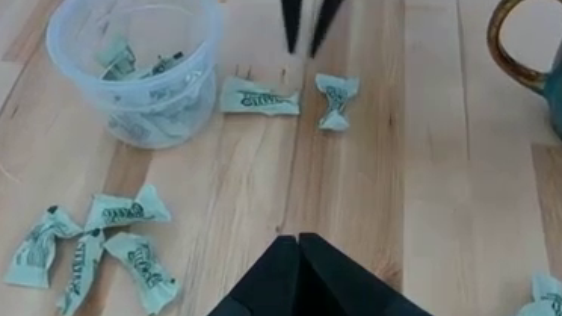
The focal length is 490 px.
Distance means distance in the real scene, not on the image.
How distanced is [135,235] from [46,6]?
0.253 m

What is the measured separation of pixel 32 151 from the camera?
343 mm

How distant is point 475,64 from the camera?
0.391 meters

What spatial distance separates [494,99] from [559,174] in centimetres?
7.1

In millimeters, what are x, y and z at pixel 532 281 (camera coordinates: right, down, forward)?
(150, 74, 295)

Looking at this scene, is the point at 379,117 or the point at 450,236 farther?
the point at 379,117

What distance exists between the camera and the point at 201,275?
294 millimetres

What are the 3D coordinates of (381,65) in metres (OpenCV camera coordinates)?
(0.078, -0.072, 0.390)

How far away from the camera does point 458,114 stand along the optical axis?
0.364 metres

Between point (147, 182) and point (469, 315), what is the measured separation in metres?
0.218

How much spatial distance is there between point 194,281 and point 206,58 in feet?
0.444

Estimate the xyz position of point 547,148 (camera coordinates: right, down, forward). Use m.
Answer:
(0.185, -0.006, 0.348)

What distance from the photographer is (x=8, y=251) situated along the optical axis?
0.987 feet

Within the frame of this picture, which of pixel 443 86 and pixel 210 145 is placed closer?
pixel 210 145

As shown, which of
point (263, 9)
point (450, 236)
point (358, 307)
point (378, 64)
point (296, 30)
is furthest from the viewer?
point (263, 9)

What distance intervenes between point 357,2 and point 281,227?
22.3 centimetres

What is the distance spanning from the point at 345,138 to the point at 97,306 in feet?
0.646

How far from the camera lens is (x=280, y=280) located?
0.262ft

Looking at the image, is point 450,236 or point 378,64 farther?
point 378,64

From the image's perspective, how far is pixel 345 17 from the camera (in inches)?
16.50

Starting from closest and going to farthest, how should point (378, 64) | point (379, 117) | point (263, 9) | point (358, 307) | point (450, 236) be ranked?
point (358, 307) < point (450, 236) < point (379, 117) < point (378, 64) < point (263, 9)

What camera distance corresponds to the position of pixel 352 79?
37.5cm

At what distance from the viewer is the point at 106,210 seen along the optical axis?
308 millimetres
